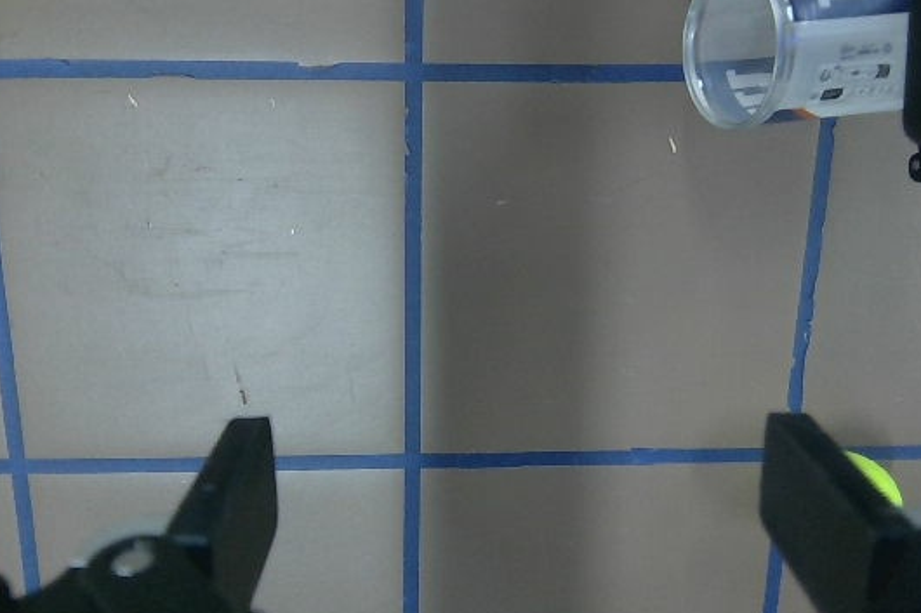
Q: What's the distance from my viewpoint to the tennis ball bucket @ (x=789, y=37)? Use millimeters.
A: 339
Q: Tell me whether the tennis ball bucket is left or right of the end effector.
A: right
